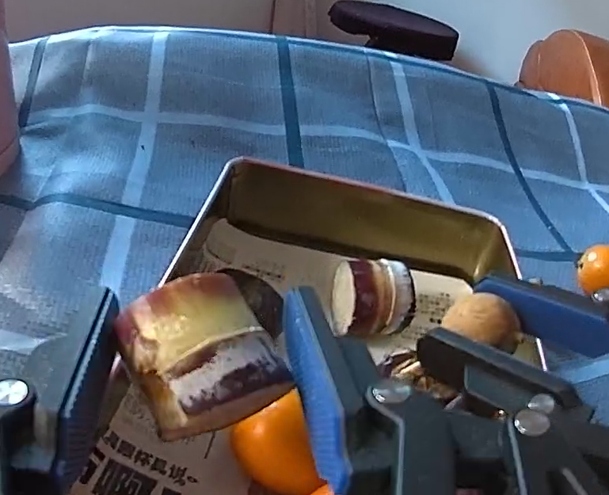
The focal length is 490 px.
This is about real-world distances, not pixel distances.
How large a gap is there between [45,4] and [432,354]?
1.244 m

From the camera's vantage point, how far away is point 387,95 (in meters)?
0.387

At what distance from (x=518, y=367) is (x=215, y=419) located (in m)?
0.083

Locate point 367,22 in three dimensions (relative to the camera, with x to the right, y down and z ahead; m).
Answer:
(0.298, -0.919, 1.865)

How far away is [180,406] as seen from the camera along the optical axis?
0.089 meters

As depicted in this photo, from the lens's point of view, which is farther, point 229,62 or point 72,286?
point 229,62

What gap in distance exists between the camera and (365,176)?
329 millimetres

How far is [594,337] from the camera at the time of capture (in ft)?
0.443

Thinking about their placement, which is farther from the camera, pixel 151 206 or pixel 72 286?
pixel 151 206

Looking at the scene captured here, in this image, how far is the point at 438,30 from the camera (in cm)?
191.5

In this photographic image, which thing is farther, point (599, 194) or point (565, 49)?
point (565, 49)

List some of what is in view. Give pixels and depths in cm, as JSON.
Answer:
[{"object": "sugarcane chunk", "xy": [207, 359], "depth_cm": 9.2}, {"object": "paper-lined tin", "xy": [361, 209], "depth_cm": 25.0}]

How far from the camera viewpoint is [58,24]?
105.1 centimetres

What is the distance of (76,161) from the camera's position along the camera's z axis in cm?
27.8

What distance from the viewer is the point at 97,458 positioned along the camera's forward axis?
0.135 meters

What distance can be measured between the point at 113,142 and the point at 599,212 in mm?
411

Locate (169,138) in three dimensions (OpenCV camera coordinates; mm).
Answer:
(-92, -74, 315)

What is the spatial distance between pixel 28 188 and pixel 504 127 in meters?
0.393
